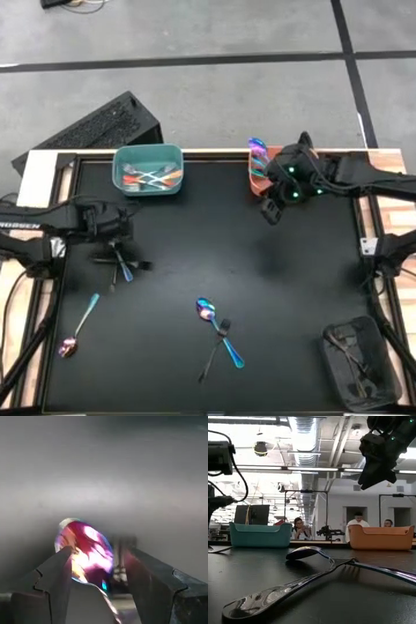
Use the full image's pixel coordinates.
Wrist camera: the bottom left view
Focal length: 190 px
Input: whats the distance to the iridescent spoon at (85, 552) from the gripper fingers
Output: 0.8 in
